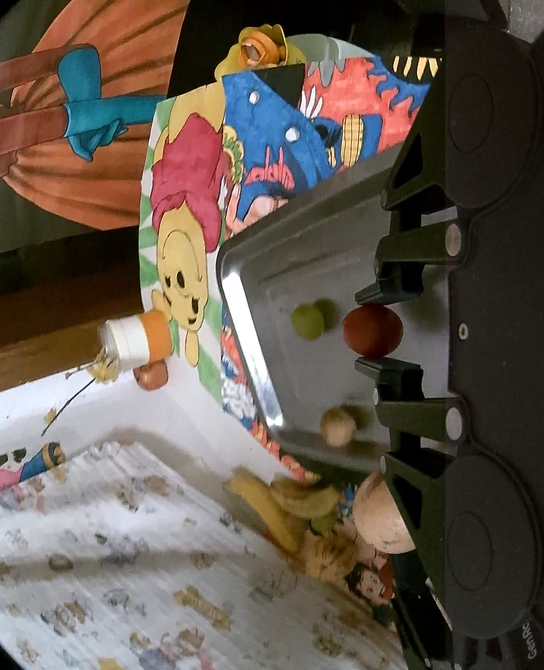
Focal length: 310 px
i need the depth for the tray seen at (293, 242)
Around 22.9 centimetres
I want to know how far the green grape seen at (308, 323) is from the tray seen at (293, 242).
Around 6.2 centimetres
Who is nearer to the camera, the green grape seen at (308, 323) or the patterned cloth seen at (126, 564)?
The green grape
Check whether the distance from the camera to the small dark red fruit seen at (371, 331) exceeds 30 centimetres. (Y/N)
N
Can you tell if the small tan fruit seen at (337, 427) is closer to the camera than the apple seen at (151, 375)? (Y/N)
Y
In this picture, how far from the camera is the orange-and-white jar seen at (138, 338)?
Around 42.1 centimetres
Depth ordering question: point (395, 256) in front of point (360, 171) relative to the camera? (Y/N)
Y
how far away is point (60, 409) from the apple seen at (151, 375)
Around 20.2 centimetres
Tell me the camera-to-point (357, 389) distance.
Around 22.4 centimetres
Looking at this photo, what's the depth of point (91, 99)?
Around 38.9 centimetres
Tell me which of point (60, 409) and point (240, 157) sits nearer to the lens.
Point (240, 157)
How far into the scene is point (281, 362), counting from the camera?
Around 28.0 centimetres
